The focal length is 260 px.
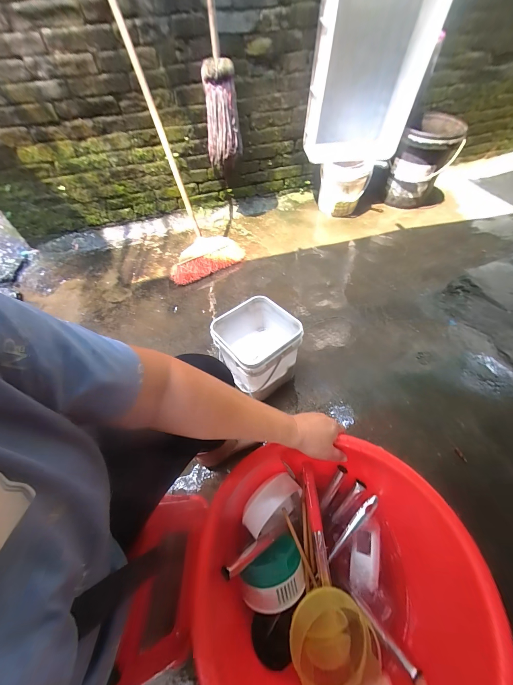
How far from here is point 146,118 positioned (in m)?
1.06

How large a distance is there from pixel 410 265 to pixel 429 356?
548 mm

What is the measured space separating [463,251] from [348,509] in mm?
1382

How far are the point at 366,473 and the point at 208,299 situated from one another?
94.4 centimetres

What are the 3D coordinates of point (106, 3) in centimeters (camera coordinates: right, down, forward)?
(-47.6, -107.7, 81.4)

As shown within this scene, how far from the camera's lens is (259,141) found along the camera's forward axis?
4.313 feet

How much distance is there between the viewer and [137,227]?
4.754 feet

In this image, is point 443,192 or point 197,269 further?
point 443,192

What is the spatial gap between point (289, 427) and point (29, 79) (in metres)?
1.53

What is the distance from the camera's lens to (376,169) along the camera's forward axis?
1364 millimetres

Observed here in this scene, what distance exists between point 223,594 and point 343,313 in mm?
964

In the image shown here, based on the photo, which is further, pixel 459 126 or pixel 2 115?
pixel 459 126

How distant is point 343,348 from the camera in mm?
1018

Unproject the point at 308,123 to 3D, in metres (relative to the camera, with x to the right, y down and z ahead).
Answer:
(0.253, -1.070, 1.252)

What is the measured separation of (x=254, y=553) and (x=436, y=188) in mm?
1962

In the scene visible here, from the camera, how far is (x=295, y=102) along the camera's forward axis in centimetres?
120.8

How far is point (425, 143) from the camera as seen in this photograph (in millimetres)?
1224

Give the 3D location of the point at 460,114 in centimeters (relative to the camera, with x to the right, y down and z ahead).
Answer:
(110.7, -124.1, 139.3)

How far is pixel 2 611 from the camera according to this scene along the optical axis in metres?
0.17

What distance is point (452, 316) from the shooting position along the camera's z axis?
102.4cm

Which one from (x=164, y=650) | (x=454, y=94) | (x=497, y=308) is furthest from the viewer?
(x=454, y=94)

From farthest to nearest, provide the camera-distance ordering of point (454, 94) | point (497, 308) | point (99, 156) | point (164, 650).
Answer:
point (454, 94), point (99, 156), point (497, 308), point (164, 650)

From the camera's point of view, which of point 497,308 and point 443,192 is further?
point 443,192
